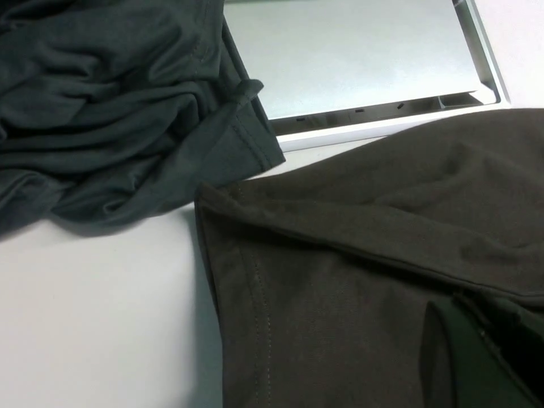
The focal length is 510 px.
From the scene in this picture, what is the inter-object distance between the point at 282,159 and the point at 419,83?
121 mm

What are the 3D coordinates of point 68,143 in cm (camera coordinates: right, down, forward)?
(-9.6, -2.8, 24.2)

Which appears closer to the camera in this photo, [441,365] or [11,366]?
[441,365]

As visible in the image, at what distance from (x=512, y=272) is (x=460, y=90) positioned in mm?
131

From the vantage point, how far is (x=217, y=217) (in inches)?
11.05

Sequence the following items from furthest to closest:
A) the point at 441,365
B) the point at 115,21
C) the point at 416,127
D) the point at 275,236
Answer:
the point at 416,127
the point at 275,236
the point at 115,21
the point at 441,365

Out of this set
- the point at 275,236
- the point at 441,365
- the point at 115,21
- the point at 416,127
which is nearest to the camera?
the point at 441,365

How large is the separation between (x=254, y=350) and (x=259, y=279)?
3.8 centimetres

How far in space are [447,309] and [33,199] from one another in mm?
206

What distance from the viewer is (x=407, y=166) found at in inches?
12.94

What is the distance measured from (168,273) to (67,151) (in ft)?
0.268

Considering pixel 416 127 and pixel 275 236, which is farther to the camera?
pixel 416 127

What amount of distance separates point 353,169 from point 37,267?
18.8 centimetres

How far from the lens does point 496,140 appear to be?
35.1 cm

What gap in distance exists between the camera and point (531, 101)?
1.259 ft

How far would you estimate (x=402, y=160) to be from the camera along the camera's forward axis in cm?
33.0

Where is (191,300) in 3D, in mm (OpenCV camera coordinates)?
(-44, 53, 278)

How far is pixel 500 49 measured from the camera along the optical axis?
15.28 inches

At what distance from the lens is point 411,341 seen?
0.297m

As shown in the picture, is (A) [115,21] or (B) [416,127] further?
(B) [416,127]

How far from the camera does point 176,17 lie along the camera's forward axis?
0.856 feet

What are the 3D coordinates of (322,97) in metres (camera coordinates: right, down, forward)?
(0.033, -0.069, 0.331)

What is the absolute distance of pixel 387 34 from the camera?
35.8cm
